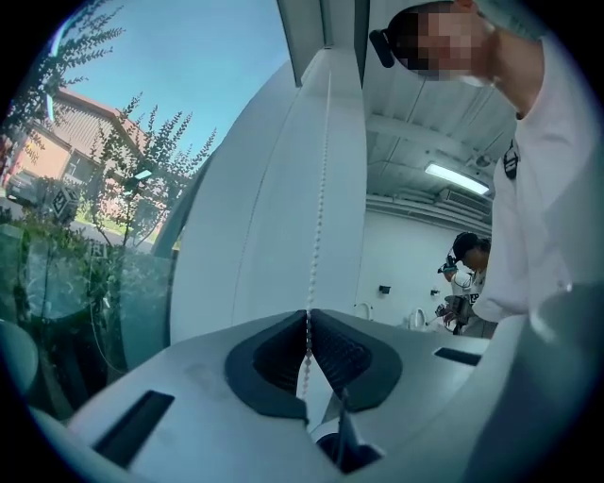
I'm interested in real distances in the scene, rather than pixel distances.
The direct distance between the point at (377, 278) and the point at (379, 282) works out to 0.074 metres.
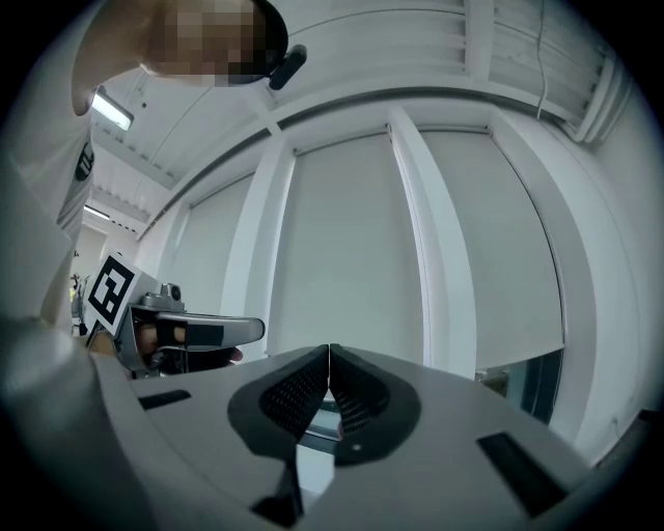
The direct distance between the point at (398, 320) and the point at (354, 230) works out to 0.460 metres.
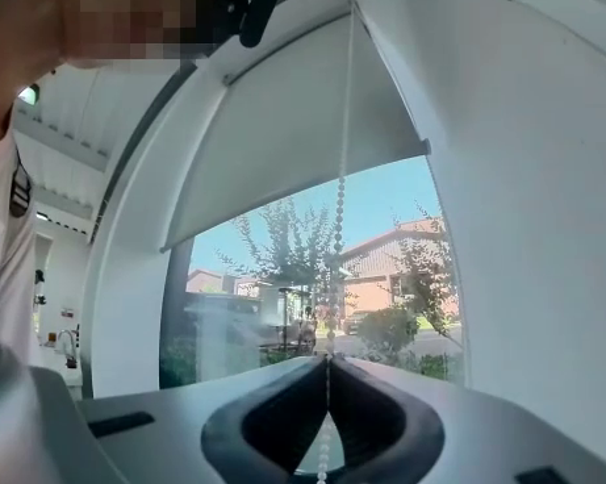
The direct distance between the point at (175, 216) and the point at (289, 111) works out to 0.487 metres.
